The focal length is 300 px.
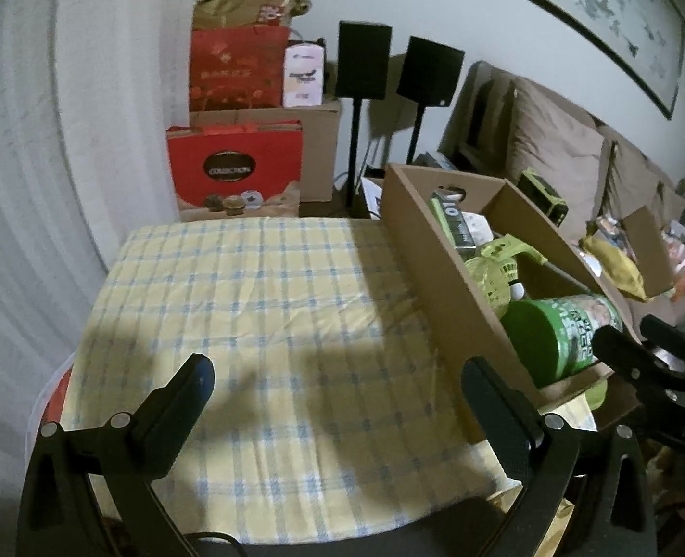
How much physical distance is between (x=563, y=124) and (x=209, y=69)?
110.3 cm

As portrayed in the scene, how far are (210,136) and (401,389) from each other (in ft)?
1.890

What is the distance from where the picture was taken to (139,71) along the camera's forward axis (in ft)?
0.966

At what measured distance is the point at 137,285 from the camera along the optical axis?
12.03 inches

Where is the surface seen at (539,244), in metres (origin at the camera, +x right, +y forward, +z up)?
(0.299, 0.378, 0.049)

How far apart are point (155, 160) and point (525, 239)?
63.6 centimetres

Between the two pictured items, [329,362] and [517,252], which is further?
[517,252]

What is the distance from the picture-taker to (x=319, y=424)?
228 millimetres

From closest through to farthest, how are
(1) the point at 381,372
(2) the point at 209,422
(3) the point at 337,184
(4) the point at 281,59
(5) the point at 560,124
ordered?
(2) the point at 209,422 < (1) the point at 381,372 < (4) the point at 281,59 < (5) the point at 560,124 < (3) the point at 337,184

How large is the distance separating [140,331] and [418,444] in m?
0.296

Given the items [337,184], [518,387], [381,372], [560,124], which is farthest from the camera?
[337,184]

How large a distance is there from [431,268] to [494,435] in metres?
0.239

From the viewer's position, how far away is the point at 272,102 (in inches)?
23.39

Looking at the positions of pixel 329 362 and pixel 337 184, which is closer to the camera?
pixel 329 362

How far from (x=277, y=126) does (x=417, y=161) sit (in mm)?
729

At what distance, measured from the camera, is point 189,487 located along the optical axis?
169 mm

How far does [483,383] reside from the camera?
0.284 ft

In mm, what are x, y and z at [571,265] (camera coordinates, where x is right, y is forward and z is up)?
(313, 320, 16)

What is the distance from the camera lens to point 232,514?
160 millimetres

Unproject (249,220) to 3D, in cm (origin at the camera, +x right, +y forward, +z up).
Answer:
(-13.4, 41.1, 8.4)

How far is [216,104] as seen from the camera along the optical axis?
0.557m

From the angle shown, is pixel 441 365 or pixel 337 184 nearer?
pixel 441 365

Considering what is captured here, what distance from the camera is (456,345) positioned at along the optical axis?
25.7 centimetres
